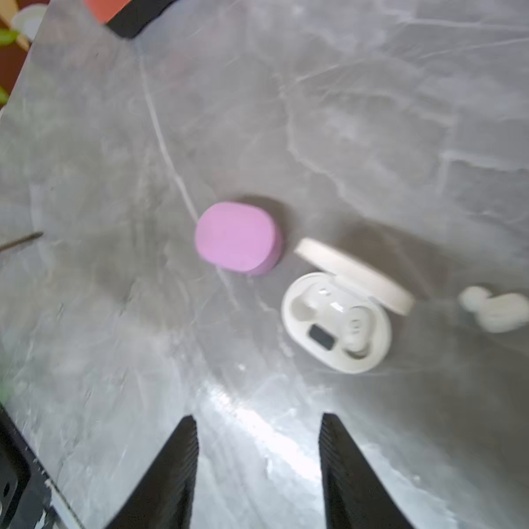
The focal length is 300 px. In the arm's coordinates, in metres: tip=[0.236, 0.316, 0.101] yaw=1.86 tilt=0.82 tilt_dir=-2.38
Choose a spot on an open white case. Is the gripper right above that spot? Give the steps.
Open white case: at (335, 323)
Where the gripper would land: (319, 390)
Gap right in the picture ≈ 0.015 m
Gap up in the picture ≈ 0.035 m
Picture right, in the arm's axes = (cos(yaw), sin(yaw)) = (cos(1.86), sin(1.86)) = (-0.285, 0.958)
Picture up, in the arm's axes = (-sin(yaw), cos(yaw)) = (-0.958, -0.285)
Move = gap right · picture right + gap up · picture up = 0.015 · (-0.285, 0.958) + 0.035 · (-0.958, -0.285) = (-0.038, 0.004) m
New position = tip + move = (0.236, 0.316) + (-0.038, 0.004) = (0.198, 0.320) m
Distance to move = √((-0.038)² + 0.004²) = 0.038 m
Lined up (within 0.02 m)? 0.038 ≥ 0.02, so no
